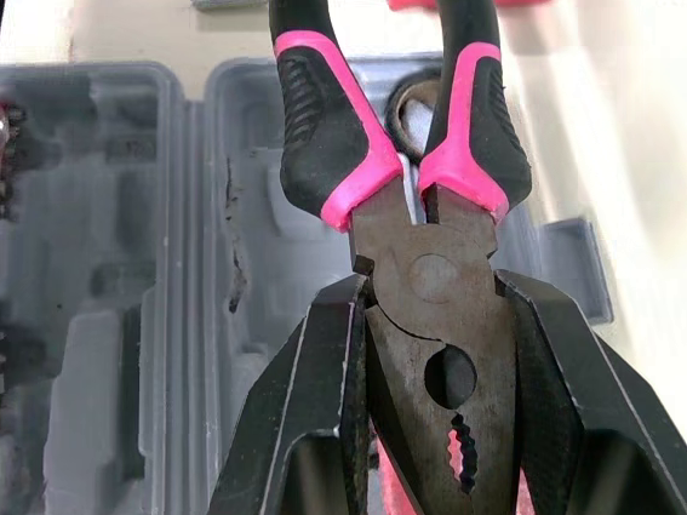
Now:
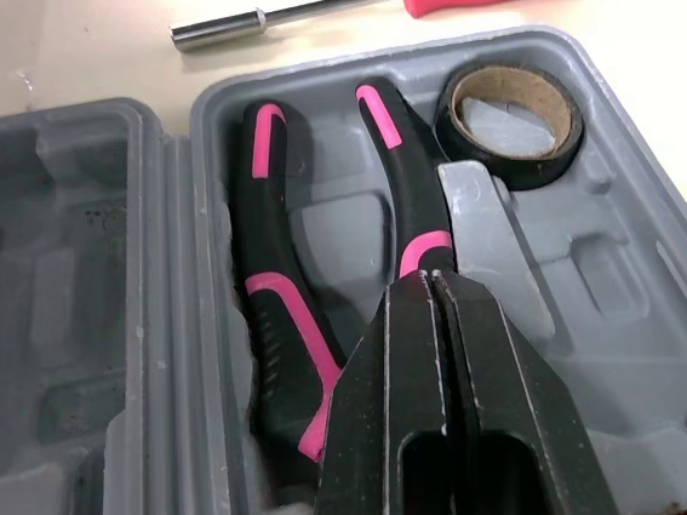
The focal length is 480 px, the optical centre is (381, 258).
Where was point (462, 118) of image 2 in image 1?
[403, 116]
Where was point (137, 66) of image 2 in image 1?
[161, 18]
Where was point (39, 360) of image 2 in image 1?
[94, 246]
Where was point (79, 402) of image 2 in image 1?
[122, 277]
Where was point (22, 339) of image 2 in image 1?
[82, 230]
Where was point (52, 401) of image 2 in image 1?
[104, 274]
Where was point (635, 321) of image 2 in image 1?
hidden
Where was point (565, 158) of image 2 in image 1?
hidden
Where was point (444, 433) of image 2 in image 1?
on the gripper
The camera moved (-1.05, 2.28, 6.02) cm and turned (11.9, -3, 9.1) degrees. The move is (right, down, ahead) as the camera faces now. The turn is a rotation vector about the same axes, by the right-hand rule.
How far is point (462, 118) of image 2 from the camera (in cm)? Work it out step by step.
Same point in image 1: (403, 116)
Lens distortion: small
With the camera's turn undone = (403, 116) rotated by (-11.9, 3, -9.1) degrees = (413, 215)
Shift in y = 215 − 118 = 97 px
Pixels from centre = 215 − 258 = -43 px
Depth = (focal length × move down − pixels from centre × move ahead) ÷ shift = (480 × 2.28 − (-43) × 6.02) ÷ 97 = (1094.4 − (-258.86)) ÷ 97 = 1353.26 ÷ 97 = 14.0 cm
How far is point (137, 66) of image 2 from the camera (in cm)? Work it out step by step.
Same point in image 1: (161, 18)
Lens distortion: small
With the camera's turn undone = (161, 18) rotated by (-11.9, 3, -9.1) degrees = (180, 167)
Shift in y = 167 − 66 = 101 px
Pixels from centre = 167 − 258 = -91 px
Depth = (focal length × move down − pixels from centre × move ahead) ÷ shift = (480 × 2.28 − (-91) × 6.02) ÷ 101 = (1094.4 − (-547.82)) ÷ 101 = 1642.22 ÷ 101 = 16.3 cm
